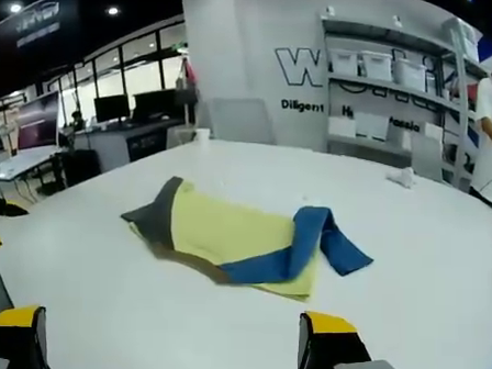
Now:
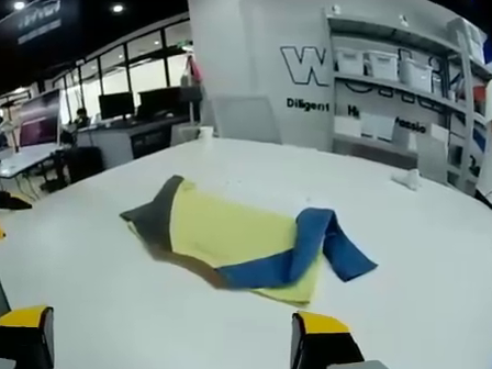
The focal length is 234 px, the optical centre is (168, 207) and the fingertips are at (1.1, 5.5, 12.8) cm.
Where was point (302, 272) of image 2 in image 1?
[301, 268]
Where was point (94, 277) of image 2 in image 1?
[97, 276]
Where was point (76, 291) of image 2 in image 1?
[77, 290]
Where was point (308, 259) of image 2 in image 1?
[306, 255]
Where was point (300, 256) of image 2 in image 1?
[298, 252]
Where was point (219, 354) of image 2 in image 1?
[224, 348]
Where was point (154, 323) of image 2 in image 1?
[159, 319]
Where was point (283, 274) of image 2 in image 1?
[282, 270]
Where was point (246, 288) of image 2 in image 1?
[248, 283]
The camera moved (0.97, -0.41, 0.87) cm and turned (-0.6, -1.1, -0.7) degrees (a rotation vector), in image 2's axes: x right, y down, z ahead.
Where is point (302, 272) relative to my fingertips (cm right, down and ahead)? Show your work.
In image 1: (301, 268)
Lens distortion: too large to triangulate
Depth by eye ~ 29.2 cm
Right of the camera ~ 19.7 cm
Down from the camera ~ 9.6 cm
Offset = (right, down, depth) - fingertips = (19.7, 9.6, 29.2) - (1.1, 5.5, 12.8) = (18.6, 4.1, 16.4) cm
Would the fingertips close on that exact spot? no
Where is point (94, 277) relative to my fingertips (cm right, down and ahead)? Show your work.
In image 1: (97, 276)
Lens distortion: small
With the camera's turn undone = (97, 276) rotated by (0.6, 1.1, 0.7) degrees = (101, 272)
Shift in x = 101 - 94 = 7 px, too small to triangulate
Depth by eye ~ 35.1 cm
Right of the camera ~ -11.8 cm
Down from the camera ~ 11.2 cm
Offset = (right, down, depth) - fingertips = (-11.8, 11.2, 35.1) - (1.1, 5.5, 12.8) = (-12.9, 5.7, 22.3) cm
Would the fingertips close on that exact spot? no
